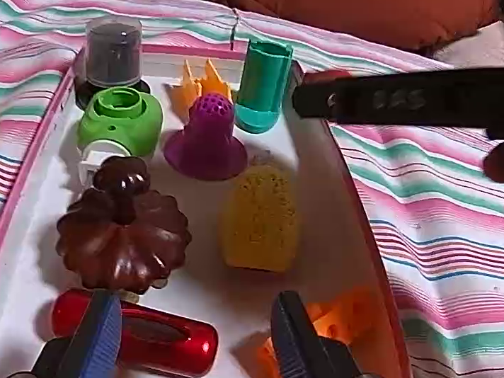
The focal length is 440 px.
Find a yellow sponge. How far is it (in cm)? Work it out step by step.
Position in the image: (261, 215)
Opposite edges: (220, 218), (298, 218)
Size in the image = 298 - 220 = 78 px
Real size ≈ 4.2 cm
Depth = focal length × real size / size in the image = 440 × 4.2 / 78 = 23.7 cm
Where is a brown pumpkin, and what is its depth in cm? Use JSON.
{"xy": [124, 234], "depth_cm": 19.2}
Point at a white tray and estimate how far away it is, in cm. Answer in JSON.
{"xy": [25, 276], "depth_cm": 20.8}
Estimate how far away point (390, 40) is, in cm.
61.6
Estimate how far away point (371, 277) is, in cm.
20.5
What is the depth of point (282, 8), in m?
0.609
